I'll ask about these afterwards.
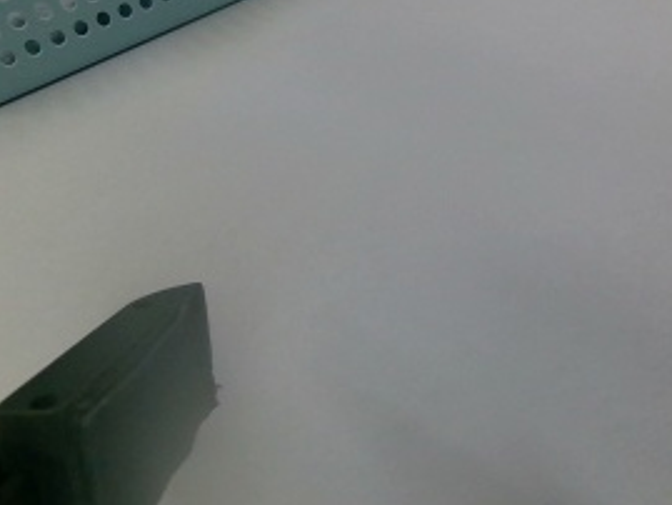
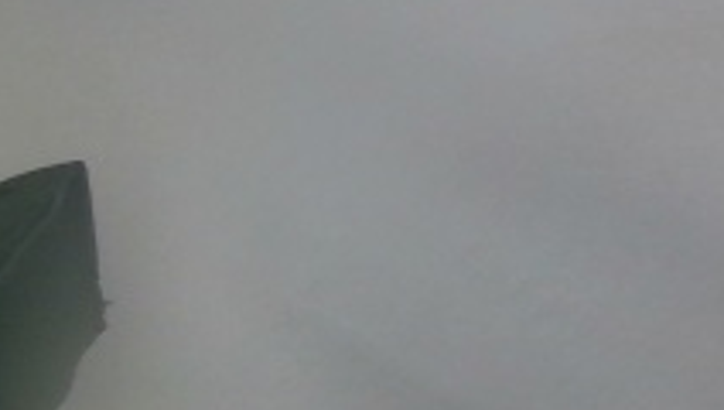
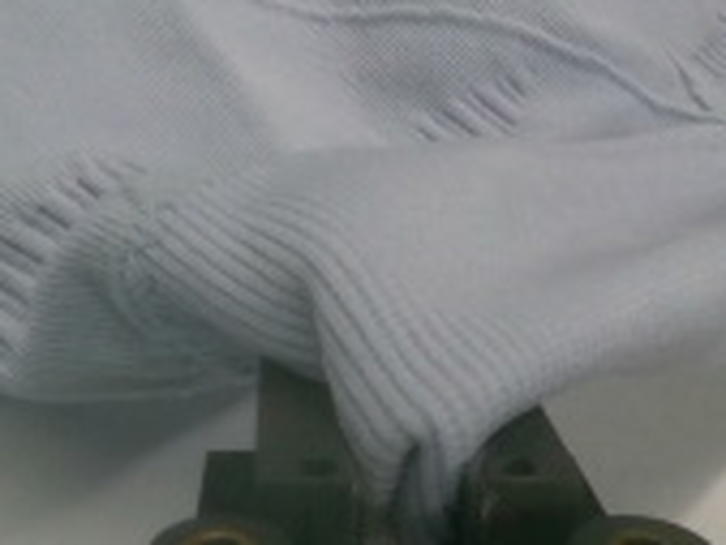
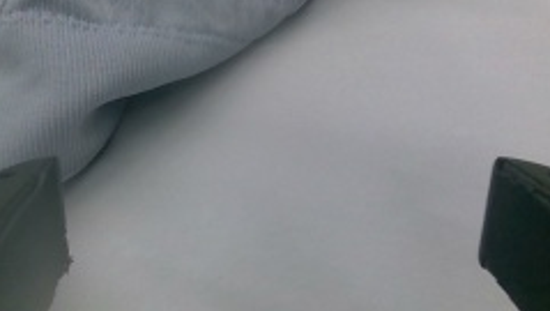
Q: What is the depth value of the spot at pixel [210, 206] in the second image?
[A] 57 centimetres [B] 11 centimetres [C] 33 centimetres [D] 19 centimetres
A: D
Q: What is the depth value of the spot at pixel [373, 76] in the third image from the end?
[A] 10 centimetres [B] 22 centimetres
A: B
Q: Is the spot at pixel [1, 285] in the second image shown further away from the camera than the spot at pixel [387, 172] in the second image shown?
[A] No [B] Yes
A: A
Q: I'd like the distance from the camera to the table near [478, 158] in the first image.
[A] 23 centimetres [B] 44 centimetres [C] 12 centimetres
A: A
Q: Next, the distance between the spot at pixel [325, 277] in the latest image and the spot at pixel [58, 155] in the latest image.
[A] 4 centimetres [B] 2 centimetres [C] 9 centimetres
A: C
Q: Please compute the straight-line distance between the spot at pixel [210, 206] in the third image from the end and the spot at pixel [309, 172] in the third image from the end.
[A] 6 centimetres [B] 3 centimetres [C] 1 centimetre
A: B
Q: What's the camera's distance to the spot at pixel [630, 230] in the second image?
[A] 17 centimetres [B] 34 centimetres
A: A
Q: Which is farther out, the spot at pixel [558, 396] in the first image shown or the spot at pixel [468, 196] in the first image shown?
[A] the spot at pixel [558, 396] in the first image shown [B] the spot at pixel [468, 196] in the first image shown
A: B
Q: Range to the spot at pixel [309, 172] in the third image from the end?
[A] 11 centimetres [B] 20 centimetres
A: B
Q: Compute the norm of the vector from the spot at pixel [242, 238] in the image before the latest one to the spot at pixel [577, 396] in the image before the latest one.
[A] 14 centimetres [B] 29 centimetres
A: A
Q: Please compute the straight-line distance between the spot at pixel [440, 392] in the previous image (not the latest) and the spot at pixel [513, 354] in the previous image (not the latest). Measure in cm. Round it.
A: 1 centimetre
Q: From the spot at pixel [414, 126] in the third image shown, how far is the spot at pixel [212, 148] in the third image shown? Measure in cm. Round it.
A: 4 centimetres
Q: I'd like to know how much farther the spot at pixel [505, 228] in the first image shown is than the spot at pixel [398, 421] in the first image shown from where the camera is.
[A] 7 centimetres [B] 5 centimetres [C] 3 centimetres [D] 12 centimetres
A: B
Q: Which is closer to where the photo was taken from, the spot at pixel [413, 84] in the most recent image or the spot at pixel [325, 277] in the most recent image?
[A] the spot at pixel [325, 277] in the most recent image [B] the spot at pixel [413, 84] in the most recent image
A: A
